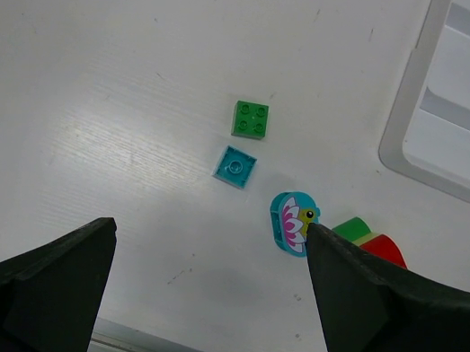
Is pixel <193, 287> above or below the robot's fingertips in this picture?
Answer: below
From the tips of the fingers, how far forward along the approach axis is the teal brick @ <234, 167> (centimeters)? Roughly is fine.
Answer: 16 cm
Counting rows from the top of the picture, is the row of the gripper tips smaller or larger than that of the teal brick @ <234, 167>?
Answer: larger
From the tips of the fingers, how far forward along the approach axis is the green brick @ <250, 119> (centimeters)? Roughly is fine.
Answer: 19 cm
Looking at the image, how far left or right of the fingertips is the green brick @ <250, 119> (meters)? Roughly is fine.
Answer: right: 0.03 m
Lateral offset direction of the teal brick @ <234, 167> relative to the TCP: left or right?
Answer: right
